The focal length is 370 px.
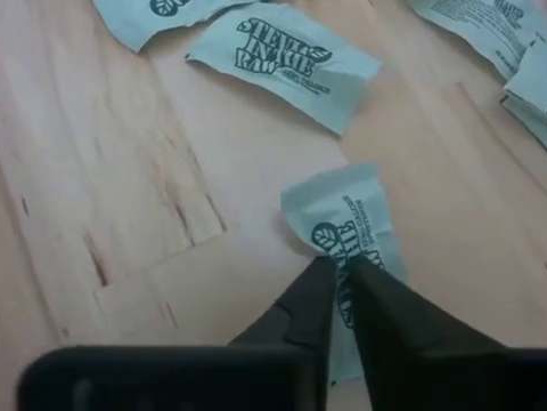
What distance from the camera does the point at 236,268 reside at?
0.366ft

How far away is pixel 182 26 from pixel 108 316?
9.6 centimetres

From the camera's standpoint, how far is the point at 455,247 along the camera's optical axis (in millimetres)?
115

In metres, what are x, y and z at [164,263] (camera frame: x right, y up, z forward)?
(-0.032, -0.017, 0.111)

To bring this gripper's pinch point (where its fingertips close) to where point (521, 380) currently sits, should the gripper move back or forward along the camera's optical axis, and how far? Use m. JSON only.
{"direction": "back", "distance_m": 0.074}

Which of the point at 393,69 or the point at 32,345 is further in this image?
the point at 393,69

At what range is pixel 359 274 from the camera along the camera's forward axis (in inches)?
3.62

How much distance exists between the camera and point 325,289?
0.082 meters

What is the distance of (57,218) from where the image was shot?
114 millimetres

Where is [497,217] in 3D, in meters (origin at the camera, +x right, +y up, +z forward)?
(0.075, -0.004, 0.117)

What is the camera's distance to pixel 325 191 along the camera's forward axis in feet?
0.354

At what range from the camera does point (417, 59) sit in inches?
5.15

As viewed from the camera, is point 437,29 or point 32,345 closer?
point 32,345

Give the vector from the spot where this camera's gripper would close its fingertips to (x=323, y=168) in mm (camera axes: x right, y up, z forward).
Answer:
(-4, 31, 12)

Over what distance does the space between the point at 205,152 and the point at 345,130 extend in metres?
0.047

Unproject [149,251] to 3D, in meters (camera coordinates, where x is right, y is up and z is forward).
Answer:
(-0.036, -0.014, 0.112)

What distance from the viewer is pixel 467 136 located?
124mm

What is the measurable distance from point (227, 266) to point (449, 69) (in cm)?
10.5

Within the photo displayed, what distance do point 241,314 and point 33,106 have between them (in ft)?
0.299

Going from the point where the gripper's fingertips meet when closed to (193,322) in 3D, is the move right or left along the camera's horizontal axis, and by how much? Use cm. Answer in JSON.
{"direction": "left", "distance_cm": 4.3}

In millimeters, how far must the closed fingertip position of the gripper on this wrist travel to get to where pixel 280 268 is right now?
18

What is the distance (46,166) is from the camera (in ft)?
0.385

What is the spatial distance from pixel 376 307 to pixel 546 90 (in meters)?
0.105
